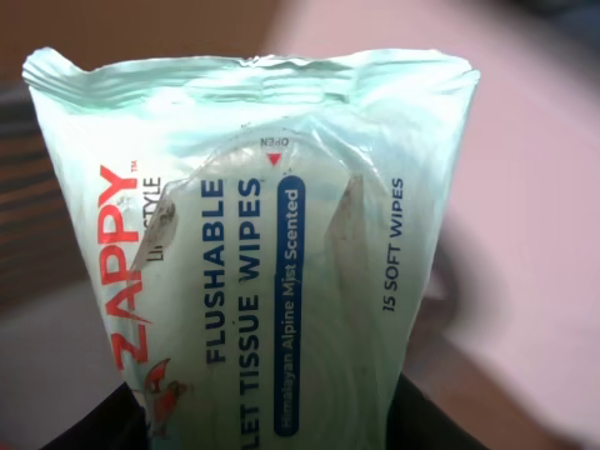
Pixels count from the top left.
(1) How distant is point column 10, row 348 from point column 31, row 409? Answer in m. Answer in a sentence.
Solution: From point column 31, row 409 to point column 10, row 348 it is 0.060 m.
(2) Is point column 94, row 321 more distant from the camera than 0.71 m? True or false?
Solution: false
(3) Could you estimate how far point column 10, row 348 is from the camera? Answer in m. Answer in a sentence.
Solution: Relative to the camera, point column 10, row 348 sits at a depth of 0.347 m.
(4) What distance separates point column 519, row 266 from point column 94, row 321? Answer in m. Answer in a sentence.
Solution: As the crow flies, point column 519, row 266 to point column 94, row 321 is 0.423 m.
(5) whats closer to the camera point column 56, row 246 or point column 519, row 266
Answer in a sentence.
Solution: Of point column 519, row 266 and point column 56, row 246, the one nearer the lens is point column 56, row 246.
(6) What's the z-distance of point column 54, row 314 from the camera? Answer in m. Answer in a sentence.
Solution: Along the camera's viewing axis, point column 54, row 314 is 0.380 m out.
